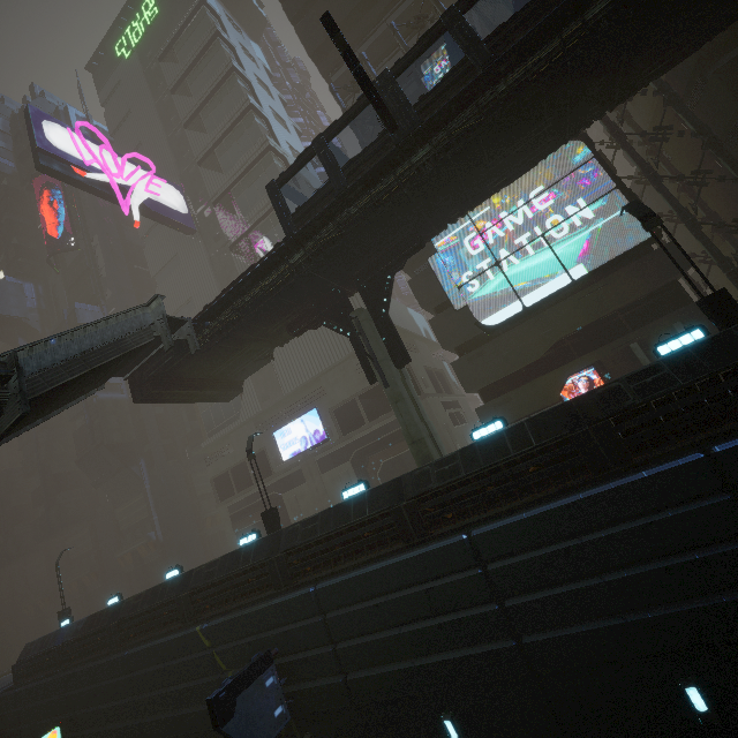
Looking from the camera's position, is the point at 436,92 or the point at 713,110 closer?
the point at 436,92

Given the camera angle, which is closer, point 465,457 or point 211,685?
point 465,457

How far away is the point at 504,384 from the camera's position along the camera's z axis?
21734 millimetres

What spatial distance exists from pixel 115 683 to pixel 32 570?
50120 mm

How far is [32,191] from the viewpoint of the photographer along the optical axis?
54.8 metres

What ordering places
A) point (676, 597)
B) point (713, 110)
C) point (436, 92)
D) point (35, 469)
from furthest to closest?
1. point (35, 469)
2. point (713, 110)
3. point (436, 92)
4. point (676, 597)

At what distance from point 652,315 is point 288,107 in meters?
70.6

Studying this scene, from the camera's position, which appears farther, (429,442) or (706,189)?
(706,189)

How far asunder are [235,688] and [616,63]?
23512mm

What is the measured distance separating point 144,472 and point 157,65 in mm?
49813

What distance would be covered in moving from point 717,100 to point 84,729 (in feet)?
144

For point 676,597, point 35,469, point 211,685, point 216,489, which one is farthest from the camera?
point 35,469

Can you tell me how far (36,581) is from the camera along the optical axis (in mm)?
51469

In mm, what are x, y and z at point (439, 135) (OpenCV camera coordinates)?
(2399, -7900, 12484)

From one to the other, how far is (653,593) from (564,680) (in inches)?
130

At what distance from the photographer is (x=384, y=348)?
15.9 m

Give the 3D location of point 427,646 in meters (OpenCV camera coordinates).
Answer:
(1.71, 8.14, 10.83)

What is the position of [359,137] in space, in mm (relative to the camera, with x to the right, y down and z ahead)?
(-643, -15165, 24203)

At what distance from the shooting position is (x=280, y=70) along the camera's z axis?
225ft

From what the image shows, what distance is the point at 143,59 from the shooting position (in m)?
47.7

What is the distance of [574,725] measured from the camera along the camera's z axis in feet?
30.2

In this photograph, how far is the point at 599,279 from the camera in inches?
782

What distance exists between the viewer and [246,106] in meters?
38.2
